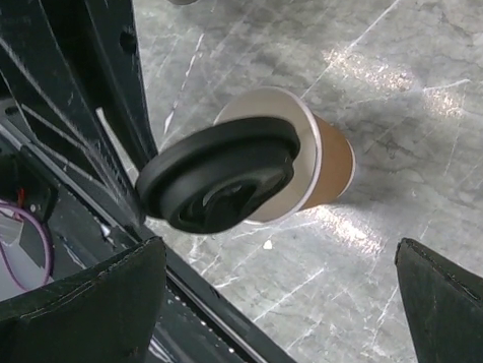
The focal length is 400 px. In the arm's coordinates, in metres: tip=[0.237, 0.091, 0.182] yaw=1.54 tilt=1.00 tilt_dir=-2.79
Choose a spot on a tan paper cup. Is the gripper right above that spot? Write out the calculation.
Tan paper cup: at (325, 162)
Spot straight below the gripper: (409, 226)
Error right in the picture: about -0.029 m
Error up in the picture: about 0.042 m
Picture right, in the arm's axes = (cos(yaw), sin(yaw)) = (cos(1.54), sin(1.54)) = (0.031, 1.000)
Picture up, in the arm's axes = (-sin(yaw), cos(yaw)) = (-1.000, 0.031)
Move = error right * picture right + error up * picture up = -0.029 * (0.031, 1.000) + 0.042 * (-1.000, 0.031) = (-0.043, -0.028) m
Target = tip + move = (0.237, 0.091) + (-0.043, -0.028) = (0.194, 0.063) m
Distance to move = sqrt((-0.043)^2 + (-0.028)^2) = 0.051 m
Lined up (within 0.02 m)? 0.051 >= 0.02, so no
